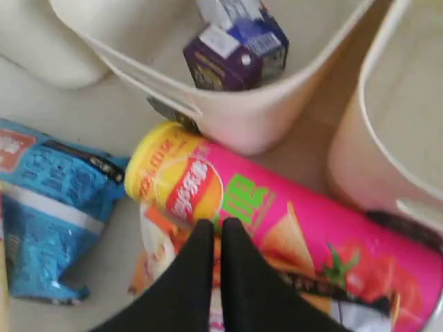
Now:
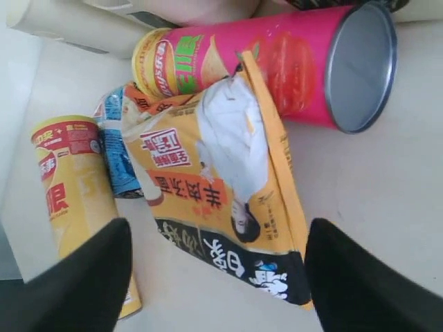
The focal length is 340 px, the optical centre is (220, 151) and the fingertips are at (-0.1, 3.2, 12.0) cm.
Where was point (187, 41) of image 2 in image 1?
[247, 186]
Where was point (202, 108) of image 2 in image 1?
out of view
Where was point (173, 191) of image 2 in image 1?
out of view
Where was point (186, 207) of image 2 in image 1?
out of view
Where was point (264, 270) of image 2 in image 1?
out of view
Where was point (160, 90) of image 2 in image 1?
[171, 208]
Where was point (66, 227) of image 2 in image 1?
out of view
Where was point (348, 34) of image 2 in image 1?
out of view
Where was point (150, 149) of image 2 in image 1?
out of view
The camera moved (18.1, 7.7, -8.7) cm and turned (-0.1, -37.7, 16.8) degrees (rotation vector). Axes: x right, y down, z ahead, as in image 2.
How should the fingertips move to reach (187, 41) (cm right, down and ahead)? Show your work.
In image 1: (247, 186)
Lens distortion: small
With the camera's turn undone = (247, 186) rotated by (0.1, 37.7, -16.8) degrees = (539, 143)
Shift in x = 539 - 187 = 352 px
Pixels from centre = 539 - 220 = 319 px
Depth = (focal length * move right - pixels from centre * move ahead) / shift = (340 * 18.1 - 319 * (-8.7)) / 352 = (6154 - (-2775.3)) / 352 = 8929.3 / 352 = 25.4 cm
Right of the camera = (x - centre x) * depth / focal length = (187 - 220) * 25.4 / 340 = -2.5 cm
Down from the camera = (y - centre y) * depth / focal length = (41 - 151) * 25.4 / 340 = -8.2 cm
From the fingertips = (right, down, depth) - fingertips = (-2.5, -8.2, 25.4) - (-0.1, 3.2, 12.0) = (-2.4, -11.4, 13.4) cm
Between the fingers? no
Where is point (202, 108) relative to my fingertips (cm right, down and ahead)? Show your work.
In image 1: out of view, so can't triangulate
Depth by eye ~ 17.7 cm
Right of the camera = (x - centre x) * depth / focal length = (202 - 220) * 17.7 / 340 = -0.9 cm
Down from the camera = (y - centre y) * depth / focal length = (108 - 151) * 17.7 / 340 = -2.2 cm
From the fingertips = (right, down, depth) - fingertips = (-0.9, -2.2, 17.7) - (-0.1, 3.2, 12.0) = (-0.8, -5.4, 5.7) cm
Between the fingers? no
